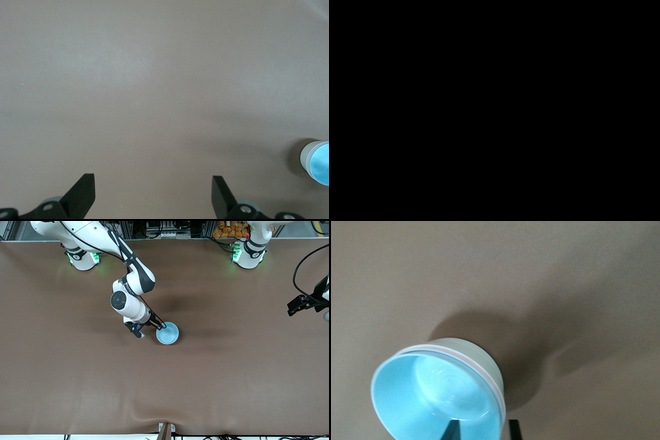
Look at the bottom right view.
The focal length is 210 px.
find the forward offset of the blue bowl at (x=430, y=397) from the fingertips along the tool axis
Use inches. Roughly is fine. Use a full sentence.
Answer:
The along-axis distance from the fingertips to the blue bowl at (x=430, y=397) works out to 2 inches.
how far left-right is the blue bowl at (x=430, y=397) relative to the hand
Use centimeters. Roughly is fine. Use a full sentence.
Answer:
With respect to the gripper tips, the lateral displacement of the blue bowl at (x=430, y=397) is 5 centimeters to the left.
